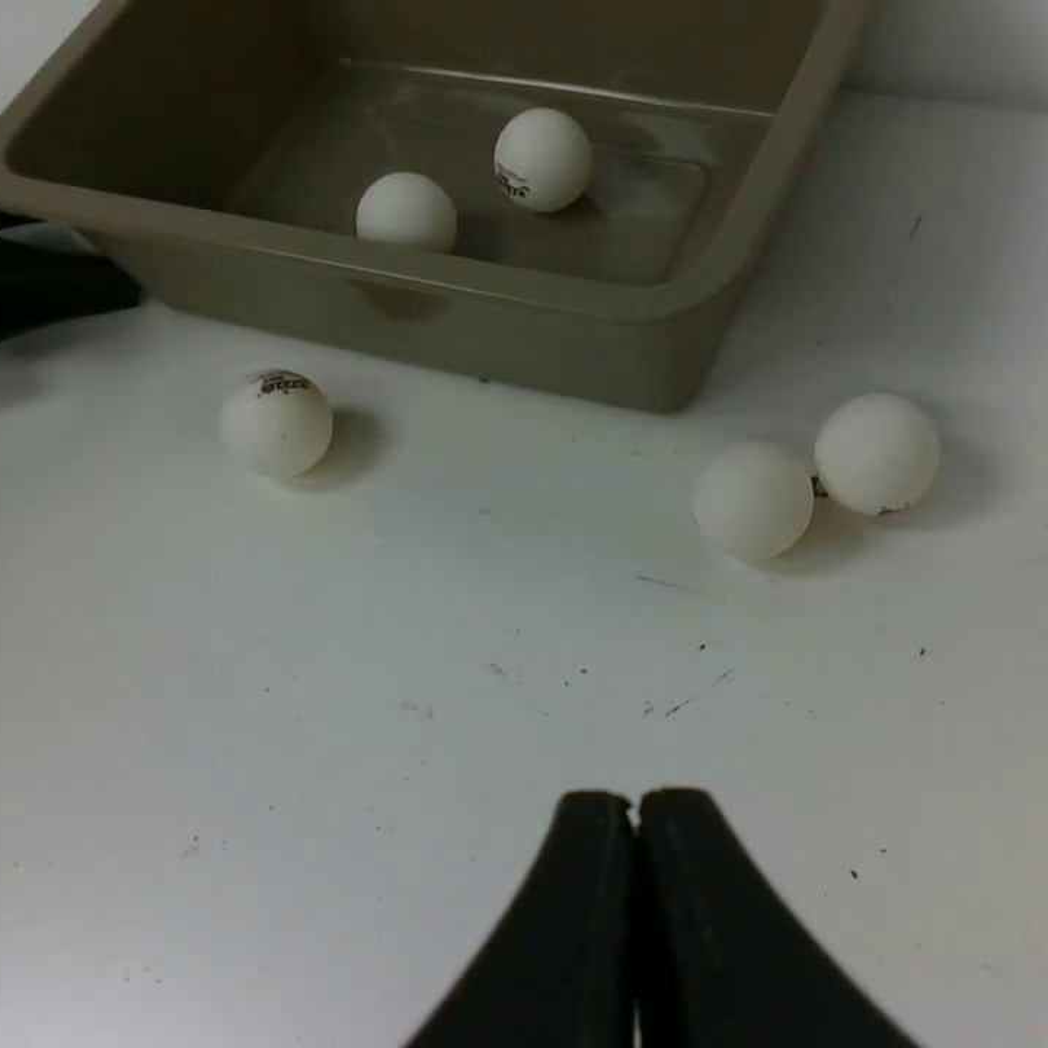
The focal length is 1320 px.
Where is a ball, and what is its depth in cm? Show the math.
Location: (543, 150)
Endpoints: (544, 108), (544, 211)
Span in the image = 211 − 108 = 103 px
Physical span ≈ 4.1 cm
Depth = focal length × physical span / span in the image = 1320 × 4.1 / 103 = 52.5 cm
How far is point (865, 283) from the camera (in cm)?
51.1
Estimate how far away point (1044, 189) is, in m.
0.52
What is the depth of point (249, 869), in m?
0.42
